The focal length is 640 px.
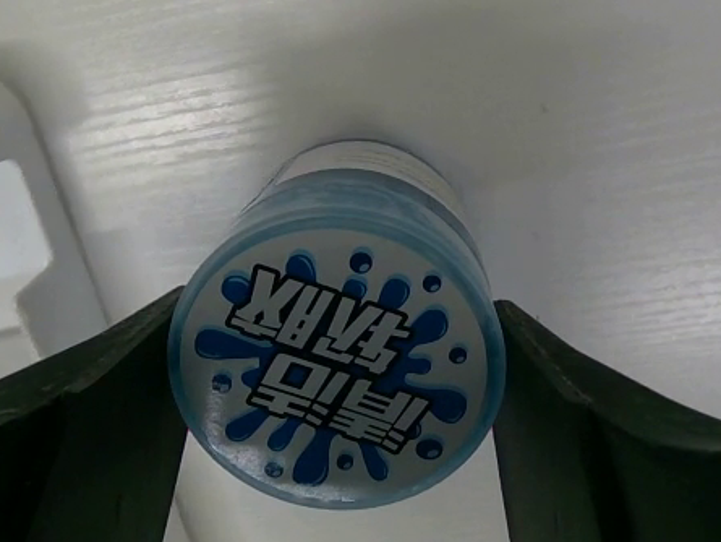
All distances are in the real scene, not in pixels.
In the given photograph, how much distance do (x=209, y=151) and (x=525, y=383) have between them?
116 mm

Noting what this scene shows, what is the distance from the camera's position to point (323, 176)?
0.13m

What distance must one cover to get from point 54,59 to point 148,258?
62mm

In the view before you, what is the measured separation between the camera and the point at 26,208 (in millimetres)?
188

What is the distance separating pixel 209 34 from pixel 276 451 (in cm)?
11.2

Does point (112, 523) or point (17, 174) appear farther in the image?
point (17, 174)

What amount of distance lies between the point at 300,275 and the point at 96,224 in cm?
10.7

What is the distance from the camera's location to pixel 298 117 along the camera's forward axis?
7.00 inches

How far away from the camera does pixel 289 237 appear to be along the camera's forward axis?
0.11 metres

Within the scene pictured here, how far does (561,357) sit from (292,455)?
0.06 m

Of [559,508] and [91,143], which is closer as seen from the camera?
[559,508]

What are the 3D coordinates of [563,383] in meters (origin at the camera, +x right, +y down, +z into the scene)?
(0.029, 0.016, 0.092)

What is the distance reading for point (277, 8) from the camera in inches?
6.58

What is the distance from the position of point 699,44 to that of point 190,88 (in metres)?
0.14

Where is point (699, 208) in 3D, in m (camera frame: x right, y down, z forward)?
(0.100, -0.018, 0.184)

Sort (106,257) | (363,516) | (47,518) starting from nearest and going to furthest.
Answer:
(47,518), (106,257), (363,516)

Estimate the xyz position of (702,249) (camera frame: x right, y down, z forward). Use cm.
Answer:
(10.3, -0.7, 18.9)

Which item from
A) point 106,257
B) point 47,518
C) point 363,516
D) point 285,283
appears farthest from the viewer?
point 363,516

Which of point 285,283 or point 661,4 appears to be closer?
point 285,283

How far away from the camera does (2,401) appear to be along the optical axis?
0.08 meters

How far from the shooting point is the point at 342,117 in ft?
0.58

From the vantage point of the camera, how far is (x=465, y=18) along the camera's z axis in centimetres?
16.7

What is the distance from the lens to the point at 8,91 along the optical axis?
0.569 ft
